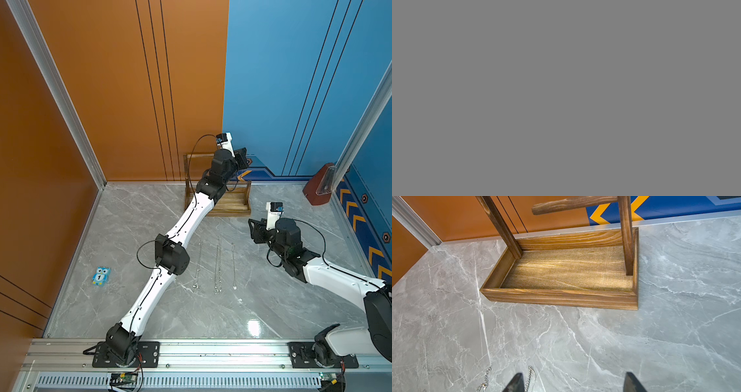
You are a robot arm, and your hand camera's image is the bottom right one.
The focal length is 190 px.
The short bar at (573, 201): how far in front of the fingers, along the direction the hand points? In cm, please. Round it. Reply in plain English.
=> About 22 centimetres.
